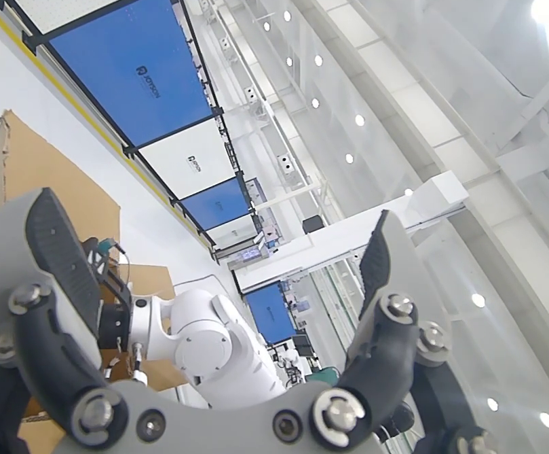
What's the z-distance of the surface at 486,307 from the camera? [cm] Estimated at 605.6 centimeters.
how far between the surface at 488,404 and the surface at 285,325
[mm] Around 3654 millimeters.
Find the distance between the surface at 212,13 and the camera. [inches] Close to 297.3 inches.
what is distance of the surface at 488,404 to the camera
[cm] That's 618.6 centimeters.
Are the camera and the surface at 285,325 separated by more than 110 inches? Yes
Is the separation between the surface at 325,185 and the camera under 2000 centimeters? Yes
